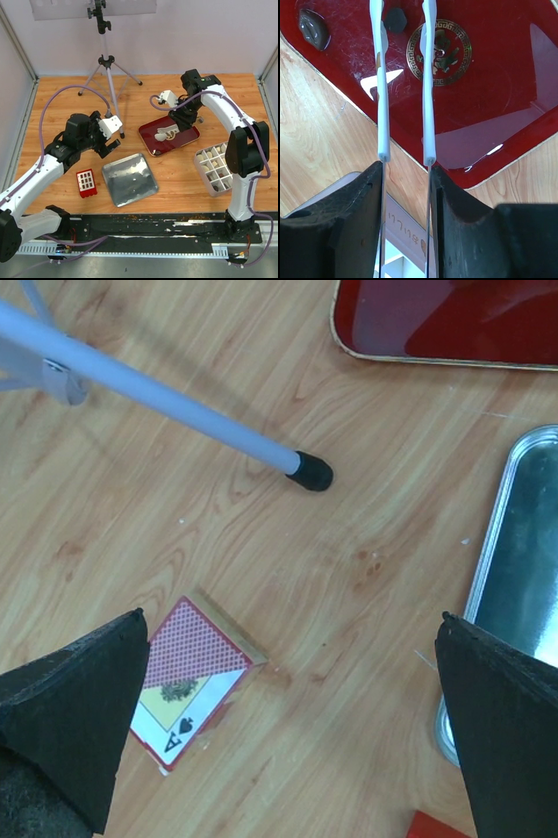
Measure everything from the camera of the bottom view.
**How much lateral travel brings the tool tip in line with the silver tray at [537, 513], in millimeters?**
right by 129

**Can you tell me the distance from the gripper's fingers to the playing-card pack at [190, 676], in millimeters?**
179

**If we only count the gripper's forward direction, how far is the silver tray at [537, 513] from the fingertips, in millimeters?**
108

